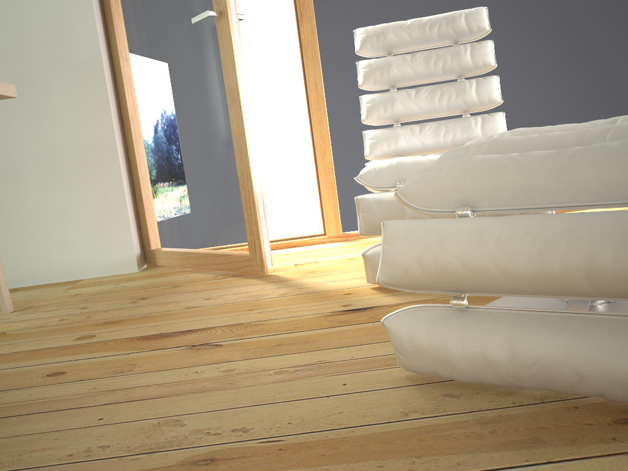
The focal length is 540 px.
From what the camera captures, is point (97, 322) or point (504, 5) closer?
point (97, 322)

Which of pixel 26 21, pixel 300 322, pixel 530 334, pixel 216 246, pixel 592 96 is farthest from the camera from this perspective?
pixel 592 96

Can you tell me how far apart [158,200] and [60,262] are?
1.89ft

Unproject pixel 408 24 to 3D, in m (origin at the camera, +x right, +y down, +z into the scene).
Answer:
(0.40, -0.82, 2.29)

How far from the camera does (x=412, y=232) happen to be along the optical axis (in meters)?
0.94

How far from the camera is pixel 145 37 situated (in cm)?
243

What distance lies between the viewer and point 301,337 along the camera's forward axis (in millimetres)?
1341

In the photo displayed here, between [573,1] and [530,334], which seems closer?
[530,334]

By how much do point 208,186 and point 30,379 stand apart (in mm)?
1142

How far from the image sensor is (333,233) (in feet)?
9.05

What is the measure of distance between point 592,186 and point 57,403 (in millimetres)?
1096

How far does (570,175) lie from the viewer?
874 millimetres

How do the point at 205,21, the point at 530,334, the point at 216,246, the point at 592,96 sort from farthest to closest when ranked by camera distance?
1. the point at 592,96
2. the point at 216,246
3. the point at 205,21
4. the point at 530,334

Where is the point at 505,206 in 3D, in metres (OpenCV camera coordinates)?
(0.33, -0.02, 0.94)

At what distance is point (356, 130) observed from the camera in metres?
2.72

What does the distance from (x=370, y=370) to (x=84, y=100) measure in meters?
2.08

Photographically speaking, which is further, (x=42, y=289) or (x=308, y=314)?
(x=42, y=289)

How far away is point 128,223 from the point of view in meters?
2.62

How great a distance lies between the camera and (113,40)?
261cm

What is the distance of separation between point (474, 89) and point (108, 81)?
1.67 metres

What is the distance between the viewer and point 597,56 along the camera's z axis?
2690 millimetres

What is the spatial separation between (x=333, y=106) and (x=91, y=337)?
163 cm

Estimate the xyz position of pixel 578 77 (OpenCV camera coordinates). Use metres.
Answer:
(1.31, -0.70, 2.70)
